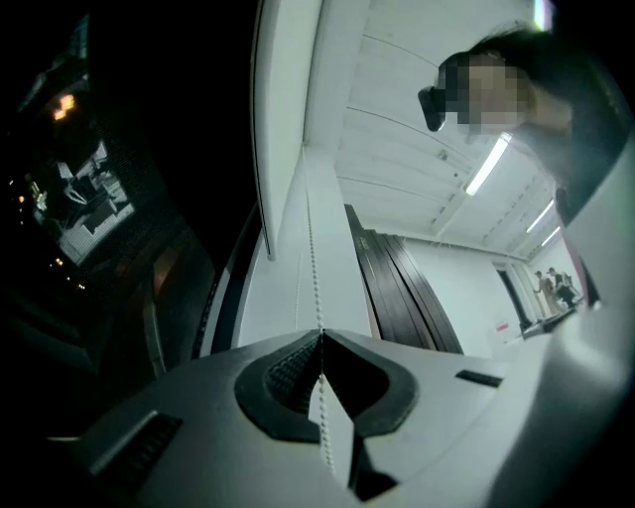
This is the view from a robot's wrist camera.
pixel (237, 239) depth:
28.1 cm
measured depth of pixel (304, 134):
95.9 cm
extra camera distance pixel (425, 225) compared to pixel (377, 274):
168.2 cm
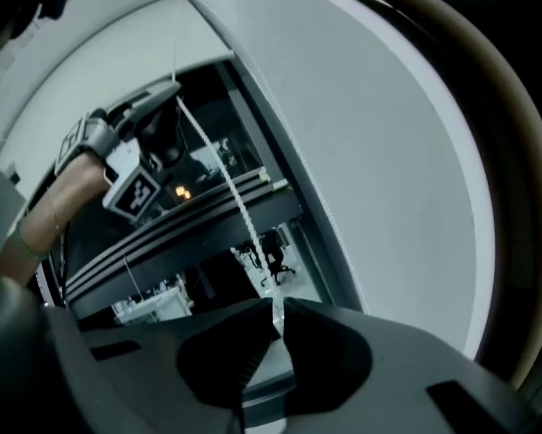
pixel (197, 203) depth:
31.2 cm
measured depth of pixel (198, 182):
32.5 cm
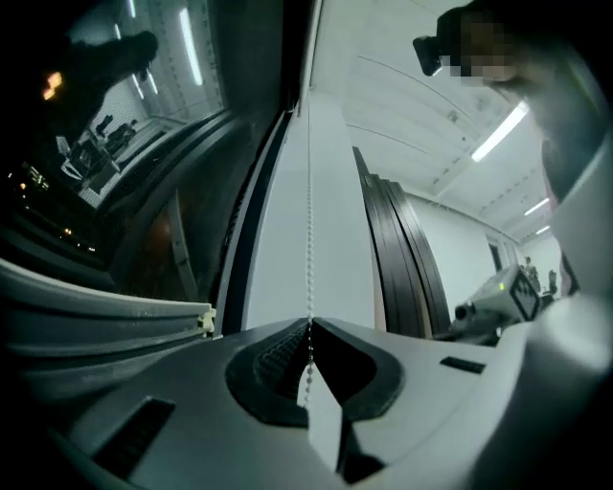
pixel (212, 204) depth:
17.7 cm
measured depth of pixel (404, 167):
167.2 cm
